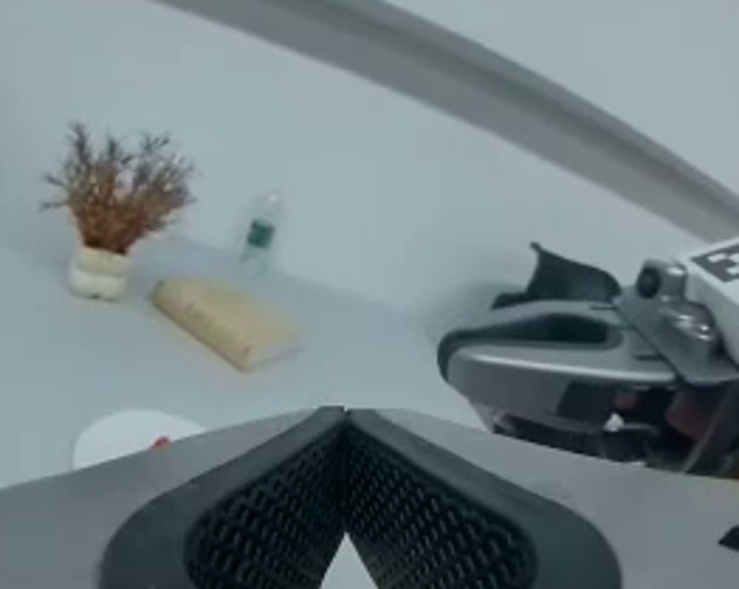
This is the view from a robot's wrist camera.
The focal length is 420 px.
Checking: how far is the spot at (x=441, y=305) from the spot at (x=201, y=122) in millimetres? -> 837
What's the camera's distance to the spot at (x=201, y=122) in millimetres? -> 975
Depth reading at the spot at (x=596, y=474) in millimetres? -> 79
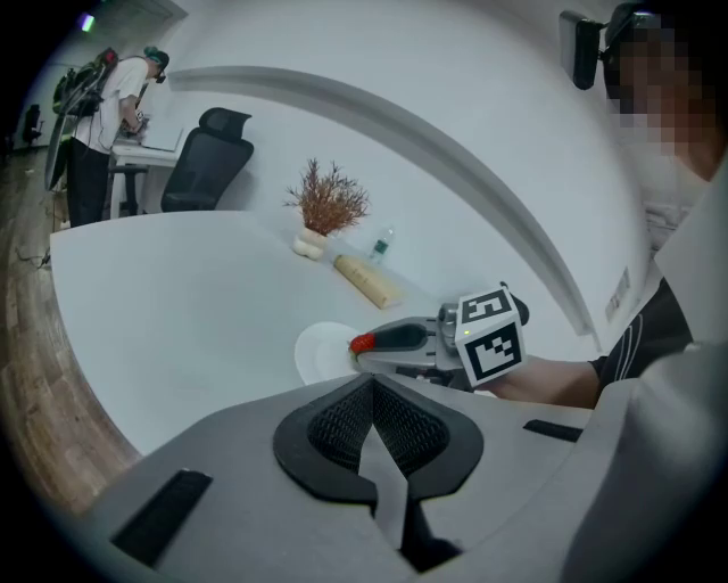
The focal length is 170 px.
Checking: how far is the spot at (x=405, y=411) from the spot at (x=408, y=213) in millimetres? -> 950
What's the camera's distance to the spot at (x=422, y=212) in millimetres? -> 859
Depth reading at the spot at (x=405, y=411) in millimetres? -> 71
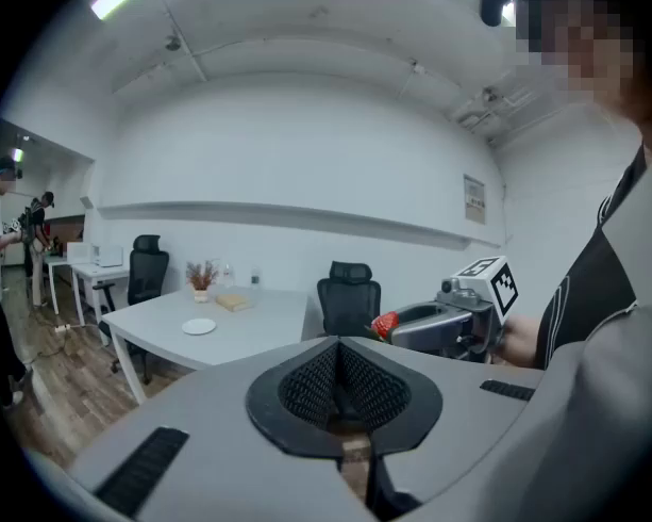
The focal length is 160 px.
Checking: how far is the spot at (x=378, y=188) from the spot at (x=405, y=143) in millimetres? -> 630
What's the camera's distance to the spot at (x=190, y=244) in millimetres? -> 1303
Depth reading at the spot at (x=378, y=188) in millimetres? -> 1269
